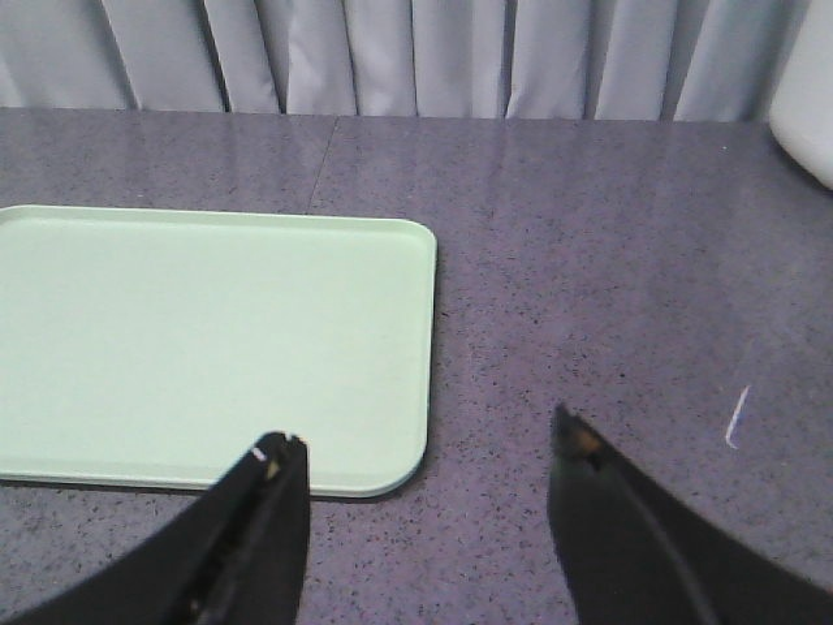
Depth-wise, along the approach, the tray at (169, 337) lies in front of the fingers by 294mm.
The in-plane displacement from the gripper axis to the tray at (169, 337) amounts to 167mm left and 105mm down.
